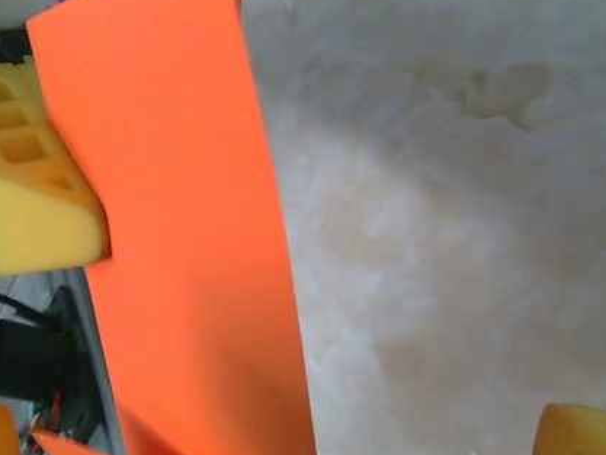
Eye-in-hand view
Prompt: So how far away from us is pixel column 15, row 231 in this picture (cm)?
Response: Roughly 13 cm from the viewpoint.

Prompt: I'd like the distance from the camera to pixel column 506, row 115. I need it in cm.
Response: 23 cm or so.

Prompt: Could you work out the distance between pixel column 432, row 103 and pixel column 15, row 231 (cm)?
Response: ~19 cm

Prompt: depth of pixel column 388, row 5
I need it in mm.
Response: I'd say 313 mm.

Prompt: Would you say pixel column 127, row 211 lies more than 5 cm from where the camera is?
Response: Yes.

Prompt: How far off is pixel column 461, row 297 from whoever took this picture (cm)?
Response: 22 cm from the camera.

